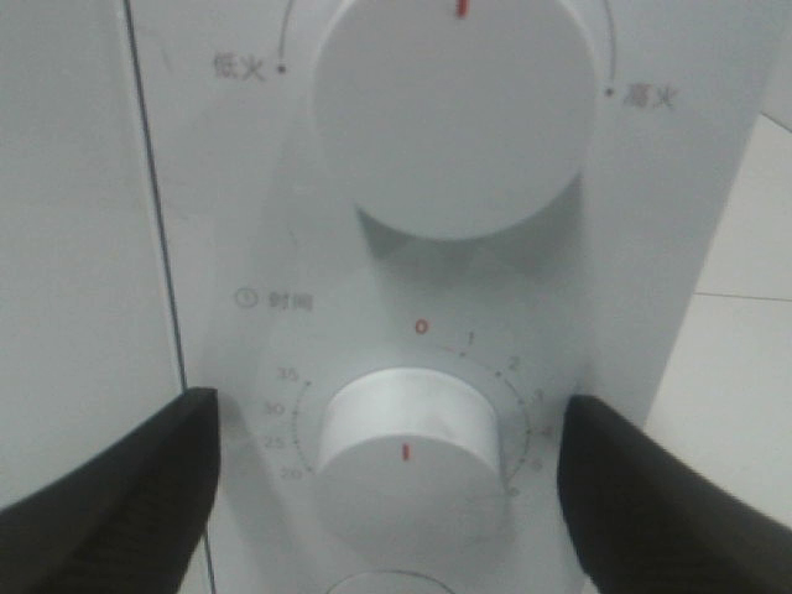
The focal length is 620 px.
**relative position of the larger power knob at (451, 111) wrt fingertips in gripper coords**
right: 0.002 meters, up: 0.069 meters, back: 0.016 meters

